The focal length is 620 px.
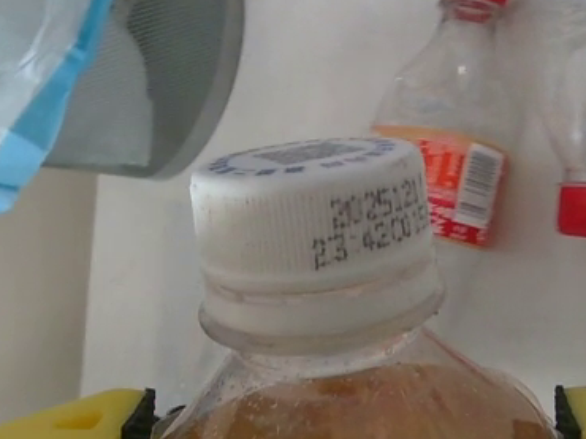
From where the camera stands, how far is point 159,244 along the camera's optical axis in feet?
1.814

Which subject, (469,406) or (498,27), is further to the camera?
(498,27)

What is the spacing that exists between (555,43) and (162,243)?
1.282 ft

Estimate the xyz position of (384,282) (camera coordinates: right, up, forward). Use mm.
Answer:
(11, -8, 77)

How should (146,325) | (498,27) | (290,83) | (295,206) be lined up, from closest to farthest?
(295,206)
(498,27)
(290,83)
(146,325)

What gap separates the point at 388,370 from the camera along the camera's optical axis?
0.079 m

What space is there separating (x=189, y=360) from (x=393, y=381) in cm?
42.7

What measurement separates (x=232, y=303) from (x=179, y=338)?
43.8 cm

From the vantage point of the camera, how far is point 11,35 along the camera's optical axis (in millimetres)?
364

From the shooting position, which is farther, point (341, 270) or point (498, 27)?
point (498, 27)

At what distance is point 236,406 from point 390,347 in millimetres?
21

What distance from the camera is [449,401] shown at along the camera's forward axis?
78 millimetres

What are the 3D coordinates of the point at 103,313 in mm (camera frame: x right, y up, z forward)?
(-184, -91, 626)

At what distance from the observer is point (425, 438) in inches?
2.93

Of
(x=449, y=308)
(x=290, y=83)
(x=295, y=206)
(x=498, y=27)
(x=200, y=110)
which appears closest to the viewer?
(x=295, y=206)

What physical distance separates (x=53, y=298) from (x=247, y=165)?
0.690 meters

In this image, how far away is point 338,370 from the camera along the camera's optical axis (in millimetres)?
78

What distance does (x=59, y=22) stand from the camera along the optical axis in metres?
0.375

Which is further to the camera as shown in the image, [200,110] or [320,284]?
[200,110]

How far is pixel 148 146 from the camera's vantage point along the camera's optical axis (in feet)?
1.658

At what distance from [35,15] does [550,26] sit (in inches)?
11.14

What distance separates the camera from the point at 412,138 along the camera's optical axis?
0.854 feet

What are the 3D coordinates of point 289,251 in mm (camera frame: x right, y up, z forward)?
(0, -4, 74)
